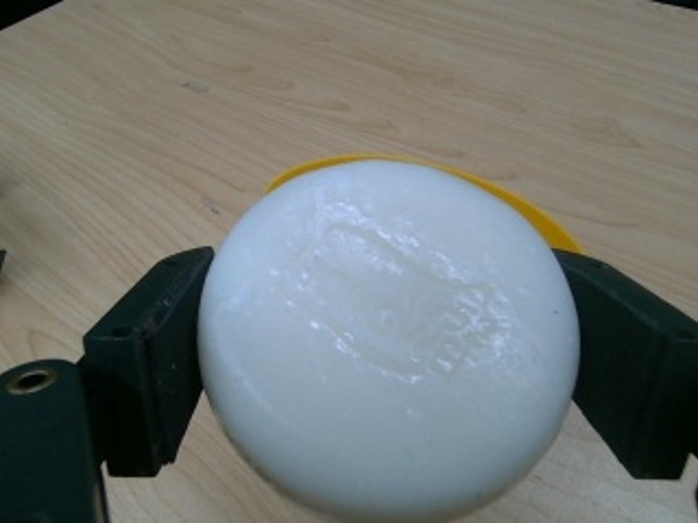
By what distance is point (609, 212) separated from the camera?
0.24m

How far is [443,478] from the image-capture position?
0.07m

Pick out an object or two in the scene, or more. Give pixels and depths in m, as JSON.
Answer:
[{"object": "round white soap bar", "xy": [389, 345], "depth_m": 0.071}]

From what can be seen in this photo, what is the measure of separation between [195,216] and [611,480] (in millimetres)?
226

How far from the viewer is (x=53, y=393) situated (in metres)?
0.06

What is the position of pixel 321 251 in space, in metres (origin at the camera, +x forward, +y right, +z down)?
(0.077, -0.004, -0.002)

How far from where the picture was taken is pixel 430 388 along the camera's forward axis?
6.9cm

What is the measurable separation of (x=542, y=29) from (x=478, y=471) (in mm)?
373

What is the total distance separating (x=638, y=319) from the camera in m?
0.07

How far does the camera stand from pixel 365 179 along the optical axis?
3.32 inches

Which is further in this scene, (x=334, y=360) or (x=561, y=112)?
(x=561, y=112)

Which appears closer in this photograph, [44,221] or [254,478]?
[254,478]

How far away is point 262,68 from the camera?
348 mm

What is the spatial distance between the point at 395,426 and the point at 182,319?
0.125 ft

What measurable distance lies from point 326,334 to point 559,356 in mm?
36

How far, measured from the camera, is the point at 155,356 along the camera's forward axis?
0.222 feet

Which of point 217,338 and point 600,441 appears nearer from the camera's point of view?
point 217,338

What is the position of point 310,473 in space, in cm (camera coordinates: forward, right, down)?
(6.7, -0.5, 3.0)
